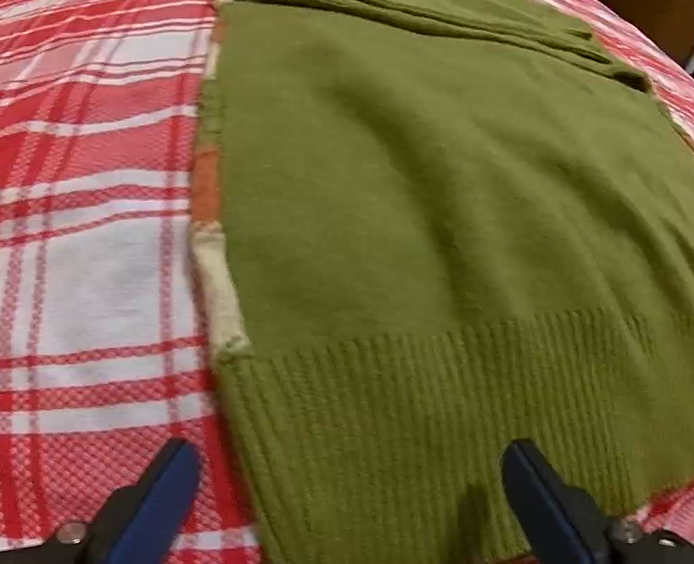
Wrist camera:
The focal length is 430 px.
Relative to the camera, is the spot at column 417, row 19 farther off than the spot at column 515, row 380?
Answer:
Yep.
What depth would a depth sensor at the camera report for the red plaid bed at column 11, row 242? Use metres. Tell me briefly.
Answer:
Close to 0.115 m.
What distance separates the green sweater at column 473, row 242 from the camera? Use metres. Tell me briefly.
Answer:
Maybe 0.142 m.
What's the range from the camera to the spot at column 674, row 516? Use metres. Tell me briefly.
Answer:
Estimated at 0.115 m.
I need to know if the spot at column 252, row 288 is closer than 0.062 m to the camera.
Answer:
Nope.
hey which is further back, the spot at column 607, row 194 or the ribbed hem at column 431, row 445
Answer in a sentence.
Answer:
The spot at column 607, row 194 is more distant.
